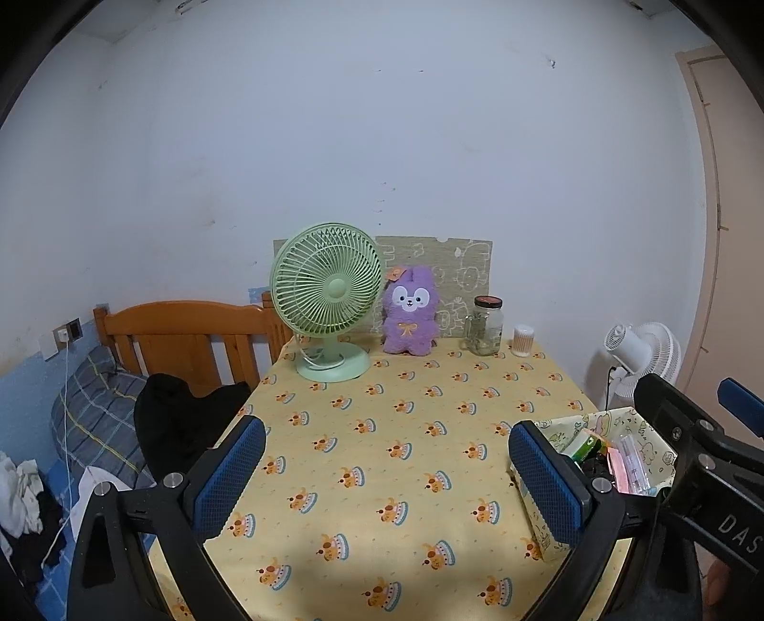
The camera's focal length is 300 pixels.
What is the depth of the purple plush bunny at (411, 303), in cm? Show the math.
True span ≈ 22.2 cm
Endpoints: (411, 267), (411, 353)
Span in pixels = 353 - 267 = 86 px
Depth = focal length × true span / span in pixels = 300 × 22.2 / 86 = 77.4 cm
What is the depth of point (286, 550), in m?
0.257
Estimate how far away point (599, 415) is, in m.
0.319
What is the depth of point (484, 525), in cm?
29.0
